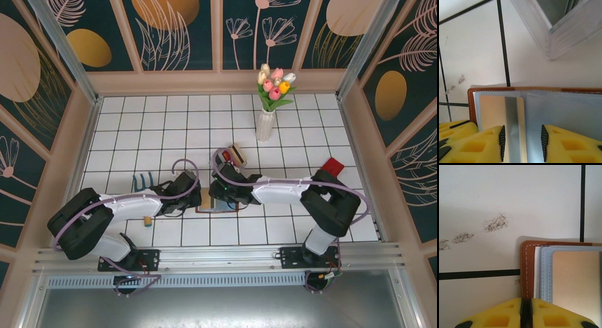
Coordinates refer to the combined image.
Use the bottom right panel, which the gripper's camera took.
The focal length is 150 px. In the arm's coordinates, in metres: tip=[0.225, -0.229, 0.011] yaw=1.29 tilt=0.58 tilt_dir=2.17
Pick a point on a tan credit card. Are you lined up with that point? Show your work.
Tan credit card: at (574, 284)
Where the gripper would land: (526, 305)
Offset right in the image ≈ 0.032 m
Offset up in the image ≈ 0.011 m
Image right, in the arm's axes = (cos(yaw), sin(yaw)) = (cos(1.29), sin(1.29)) = (0.277, 0.961)
Image up, in the arm's axes = (-sin(yaw), cos(yaw)) = (-0.961, 0.277)
Move = offset right × image right + offset up × image up = 0.032 × (0.277, 0.961) + 0.011 × (-0.961, 0.277) = (-0.002, 0.034) m
Target = tip + move = (0.225, -0.229) + (-0.002, 0.034) = (0.223, -0.195) m
Length of the move = √((-0.002)² + 0.034²) = 0.034 m
Lined up (within 0.02 m)? 0.034 ≥ 0.02, so no
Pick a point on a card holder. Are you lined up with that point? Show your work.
Card holder: at (525, 269)
Where the gripper would land: (526, 305)
Offset right in the image ≈ 0.000 m
Offset up in the image ≈ 0.023 m
Image right, in the arm's axes = (cos(yaw), sin(yaw)) = (cos(1.29), sin(1.29)) = (0.277, 0.961)
Image up, in the arm's axes = (-sin(yaw), cos(yaw)) = (-0.961, 0.277)
Move = offset right × image right + offset up × image up = 0.000 × (0.277, 0.961) + 0.023 × (-0.961, 0.277) = (-0.022, 0.006) m
Target = tip + move = (0.225, -0.229) + (-0.022, 0.006) = (0.203, -0.223) m
Length of the move = √((-0.022)² + 0.006²) = 0.023 m
Lined up (within 0.02 m)? 0.023 ≥ 0.02, so no
